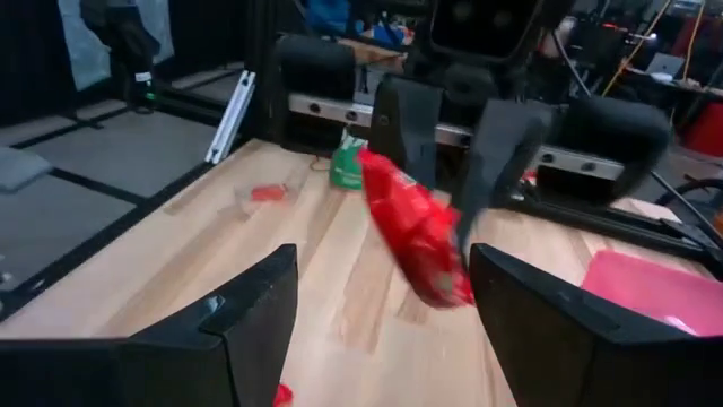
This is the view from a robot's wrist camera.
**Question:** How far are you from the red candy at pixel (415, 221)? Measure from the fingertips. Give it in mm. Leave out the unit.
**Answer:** 26

